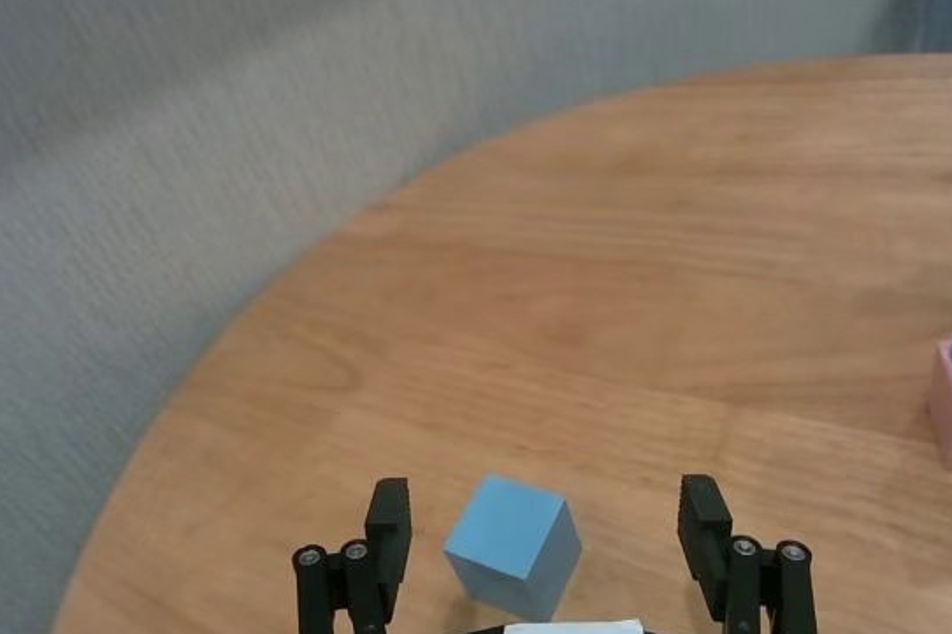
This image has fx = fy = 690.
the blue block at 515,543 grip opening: 4.1 centimetres
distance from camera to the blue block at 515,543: 20.7 centimetres
